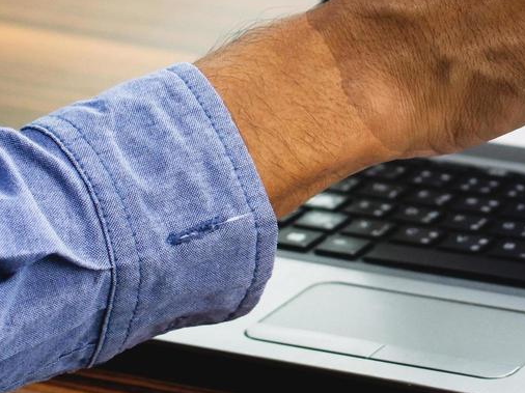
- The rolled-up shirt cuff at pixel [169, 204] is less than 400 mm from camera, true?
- no
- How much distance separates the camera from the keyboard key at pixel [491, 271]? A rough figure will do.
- 101 cm.
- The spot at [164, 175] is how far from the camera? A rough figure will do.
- The camera is 86 cm from the spot at [164, 175].
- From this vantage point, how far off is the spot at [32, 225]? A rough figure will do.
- The depth is 83 cm.
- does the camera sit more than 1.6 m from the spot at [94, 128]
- no
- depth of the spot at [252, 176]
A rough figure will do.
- About 87 cm.
